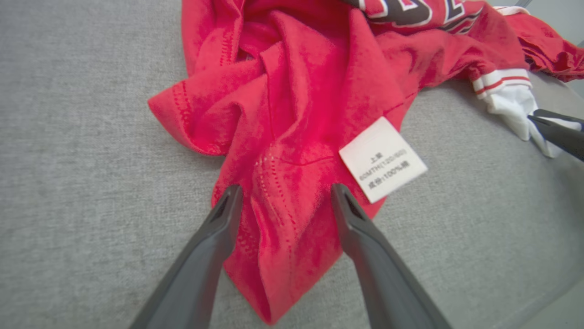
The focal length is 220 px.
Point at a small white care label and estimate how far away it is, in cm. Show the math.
Pixel: (382, 158)
Endpoints: (363, 131), (400, 187)
Size in the image = sqrt((400 - 363)**2 + (187 - 131)**2) = 67 px
Real size ~ 3.0 cm
Depth = focal length * real size / size in the image = 220 * 3.0 / 67 = 9.9 cm
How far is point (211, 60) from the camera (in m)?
0.114
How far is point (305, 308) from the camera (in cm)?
9.7
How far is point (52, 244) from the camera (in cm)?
8.0
